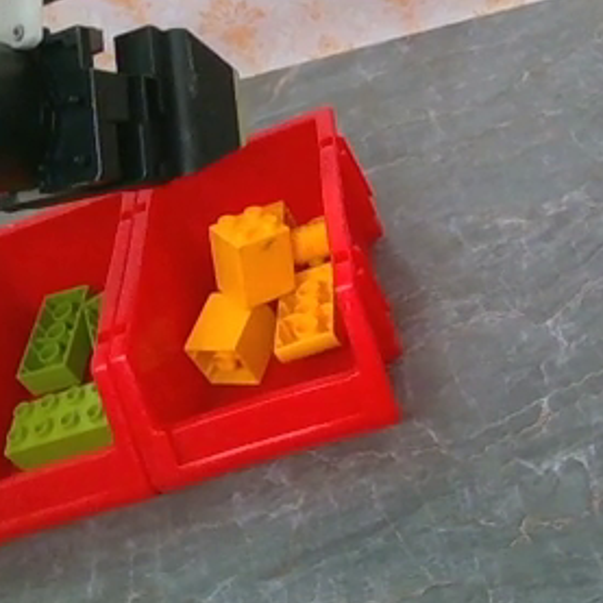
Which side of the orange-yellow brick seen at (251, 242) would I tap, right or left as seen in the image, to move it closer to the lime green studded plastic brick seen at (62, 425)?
right

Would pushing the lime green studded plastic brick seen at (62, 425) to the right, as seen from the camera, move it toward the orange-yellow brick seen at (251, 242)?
yes

